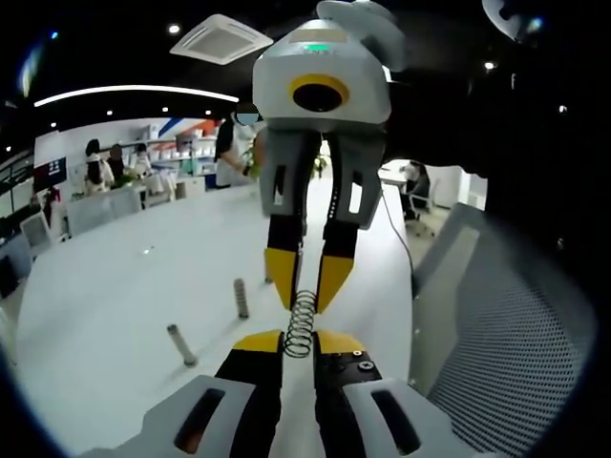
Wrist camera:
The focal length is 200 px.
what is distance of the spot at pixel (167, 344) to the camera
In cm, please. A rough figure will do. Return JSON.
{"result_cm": 18}
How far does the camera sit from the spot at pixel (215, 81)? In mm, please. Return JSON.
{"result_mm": 2842}
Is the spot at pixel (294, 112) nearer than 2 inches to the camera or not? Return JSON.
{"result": false}
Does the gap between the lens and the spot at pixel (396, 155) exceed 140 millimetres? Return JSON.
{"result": true}
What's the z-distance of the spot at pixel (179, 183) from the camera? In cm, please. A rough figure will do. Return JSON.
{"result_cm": 246}
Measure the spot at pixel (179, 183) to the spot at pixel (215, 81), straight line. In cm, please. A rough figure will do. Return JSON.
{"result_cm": 233}
